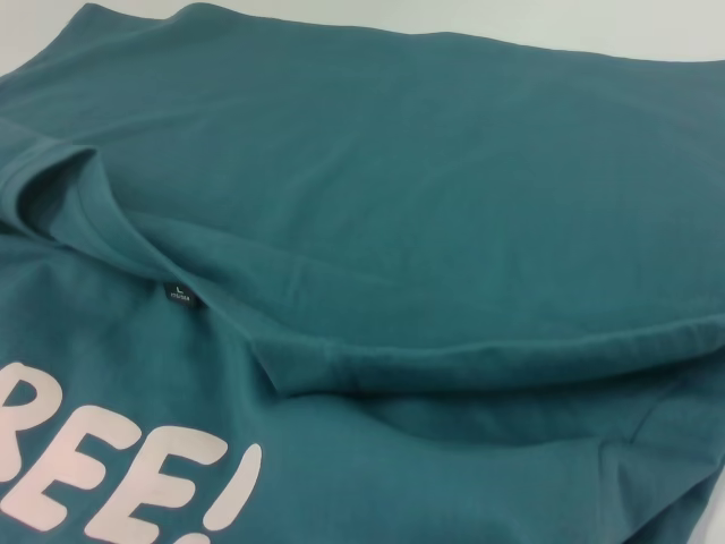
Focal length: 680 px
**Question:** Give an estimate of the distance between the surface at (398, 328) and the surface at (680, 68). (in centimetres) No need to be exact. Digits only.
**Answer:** 28

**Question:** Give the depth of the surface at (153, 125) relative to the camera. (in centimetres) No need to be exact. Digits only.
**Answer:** 46

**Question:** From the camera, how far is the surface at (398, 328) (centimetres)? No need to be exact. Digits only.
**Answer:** 32

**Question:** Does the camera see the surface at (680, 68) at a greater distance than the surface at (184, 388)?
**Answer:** Yes

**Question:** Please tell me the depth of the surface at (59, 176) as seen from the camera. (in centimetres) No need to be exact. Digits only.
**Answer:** 36

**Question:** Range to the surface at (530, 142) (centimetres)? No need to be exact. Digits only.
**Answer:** 42

